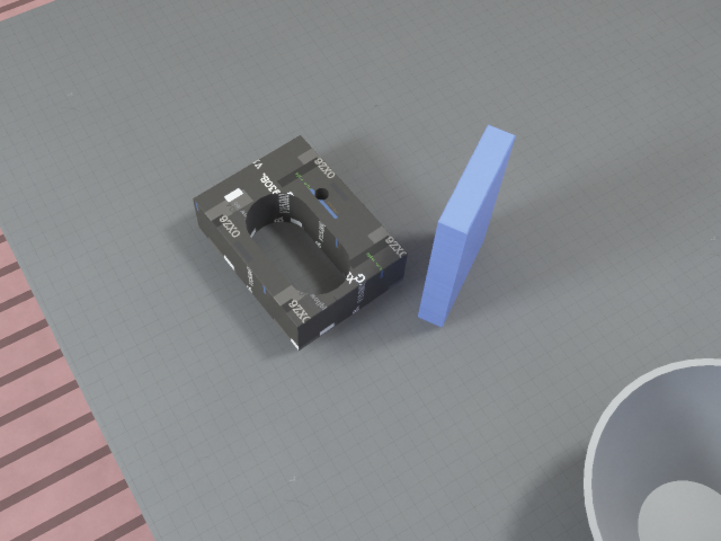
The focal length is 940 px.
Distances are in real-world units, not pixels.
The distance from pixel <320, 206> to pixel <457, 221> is 5.3 in.
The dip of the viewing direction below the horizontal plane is 61 deg.
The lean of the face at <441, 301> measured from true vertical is 0 deg.
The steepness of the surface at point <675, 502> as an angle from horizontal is 0 deg.
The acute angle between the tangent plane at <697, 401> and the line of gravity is 32 deg.
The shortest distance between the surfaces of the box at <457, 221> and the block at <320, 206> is 0.8 in.
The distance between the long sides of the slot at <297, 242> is 1.8 in.
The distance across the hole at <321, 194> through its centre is 0.4 in.
